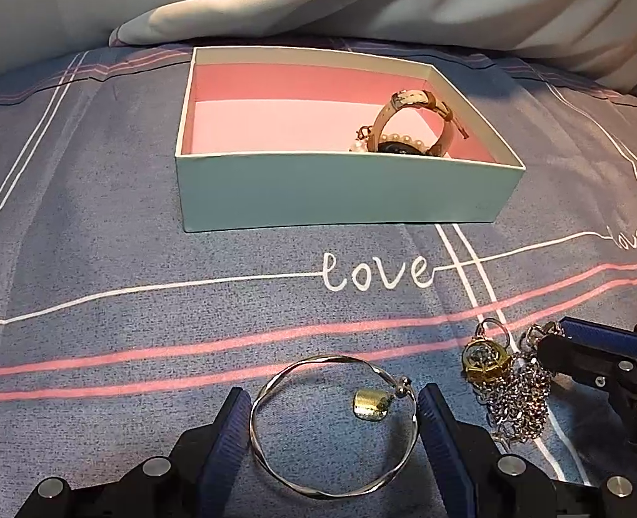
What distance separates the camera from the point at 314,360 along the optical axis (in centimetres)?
15.6

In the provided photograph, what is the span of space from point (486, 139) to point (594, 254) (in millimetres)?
114

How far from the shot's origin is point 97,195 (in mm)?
212

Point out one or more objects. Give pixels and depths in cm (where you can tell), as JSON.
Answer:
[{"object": "small gold charm", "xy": [371, 406], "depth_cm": 14.3}, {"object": "silver bangle", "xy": [332, 428]}, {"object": "blue-grey bedspread", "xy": [84, 248], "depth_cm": 18.4}, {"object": "teal box", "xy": [336, 199], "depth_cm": 20.0}, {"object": "tan strap", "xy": [414, 119], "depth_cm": 31.7}]

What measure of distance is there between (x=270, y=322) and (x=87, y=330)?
0.09 m

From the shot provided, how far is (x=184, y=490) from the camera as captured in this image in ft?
0.22

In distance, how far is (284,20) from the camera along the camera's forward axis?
1.125ft

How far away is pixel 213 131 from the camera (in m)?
0.26

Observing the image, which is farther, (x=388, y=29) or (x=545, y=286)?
(x=388, y=29)

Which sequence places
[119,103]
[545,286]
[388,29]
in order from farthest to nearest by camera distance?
[388,29] > [119,103] > [545,286]

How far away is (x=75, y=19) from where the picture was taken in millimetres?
321

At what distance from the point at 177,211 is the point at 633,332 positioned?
245mm

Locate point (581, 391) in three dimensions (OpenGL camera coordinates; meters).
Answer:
(0.138, -0.067, -0.158)

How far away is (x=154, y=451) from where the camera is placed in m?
0.12

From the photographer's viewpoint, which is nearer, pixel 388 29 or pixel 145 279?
pixel 145 279

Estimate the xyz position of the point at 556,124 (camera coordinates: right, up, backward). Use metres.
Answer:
(0.253, 0.151, -0.340)

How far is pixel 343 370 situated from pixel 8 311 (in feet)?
0.58

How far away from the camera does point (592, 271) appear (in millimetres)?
214
